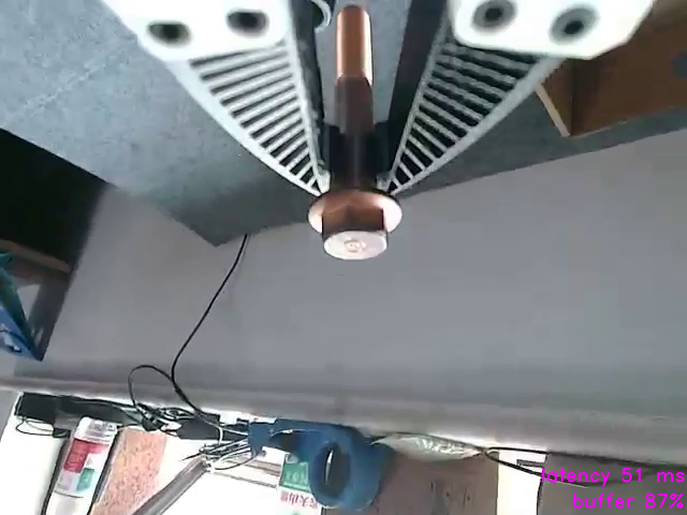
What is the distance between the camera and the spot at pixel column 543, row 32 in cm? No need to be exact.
7
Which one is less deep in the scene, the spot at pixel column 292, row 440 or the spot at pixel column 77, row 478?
spot at pixel column 292, row 440
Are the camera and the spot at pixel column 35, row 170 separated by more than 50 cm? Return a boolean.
True
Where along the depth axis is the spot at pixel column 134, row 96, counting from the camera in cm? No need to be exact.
48
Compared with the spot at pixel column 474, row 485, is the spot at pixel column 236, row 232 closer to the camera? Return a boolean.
False
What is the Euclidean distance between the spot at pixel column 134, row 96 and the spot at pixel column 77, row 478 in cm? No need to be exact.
71
